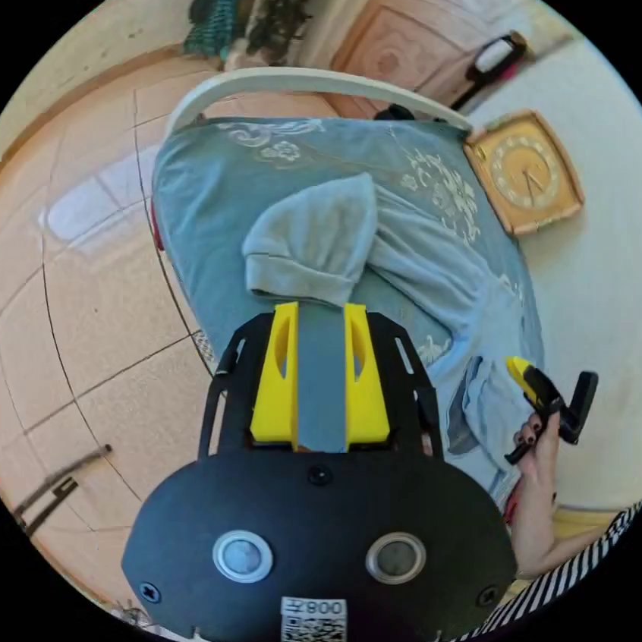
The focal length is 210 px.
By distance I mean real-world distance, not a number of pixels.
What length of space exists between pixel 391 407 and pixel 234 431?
0.181 ft

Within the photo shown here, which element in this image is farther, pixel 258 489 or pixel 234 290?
pixel 234 290

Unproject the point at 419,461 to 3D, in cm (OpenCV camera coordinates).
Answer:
(2.8, 4.0, 4.9)

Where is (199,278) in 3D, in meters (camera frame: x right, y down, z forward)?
(-0.115, -0.039, 0.179)

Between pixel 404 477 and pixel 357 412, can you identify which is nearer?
pixel 404 477

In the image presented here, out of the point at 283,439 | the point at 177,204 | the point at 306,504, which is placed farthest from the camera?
the point at 177,204

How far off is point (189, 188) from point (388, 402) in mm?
262

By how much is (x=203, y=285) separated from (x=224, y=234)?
0.055 m

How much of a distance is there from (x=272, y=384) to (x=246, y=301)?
0.424 feet

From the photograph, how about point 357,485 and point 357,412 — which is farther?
point 357,412

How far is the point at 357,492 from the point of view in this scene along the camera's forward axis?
44 mm

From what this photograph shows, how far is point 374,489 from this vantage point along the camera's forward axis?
45mm

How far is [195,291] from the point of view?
0.179 m

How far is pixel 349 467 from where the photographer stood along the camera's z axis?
4.9cm

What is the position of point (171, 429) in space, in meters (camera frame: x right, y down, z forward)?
(-0.497, 0.364, 0.551)

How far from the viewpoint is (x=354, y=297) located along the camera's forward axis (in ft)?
0.777

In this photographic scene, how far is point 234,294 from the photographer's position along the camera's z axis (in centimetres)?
18.7

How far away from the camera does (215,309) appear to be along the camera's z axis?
0.599ft

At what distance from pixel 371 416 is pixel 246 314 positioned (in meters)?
0.152

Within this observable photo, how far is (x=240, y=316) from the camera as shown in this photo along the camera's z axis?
187 millimetres

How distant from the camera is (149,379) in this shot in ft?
1.820

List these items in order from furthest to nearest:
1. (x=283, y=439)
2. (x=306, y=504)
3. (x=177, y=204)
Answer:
(x=177, y=204)
(x=283, y=439)
(x=306, y=504)

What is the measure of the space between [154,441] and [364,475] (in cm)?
83.1
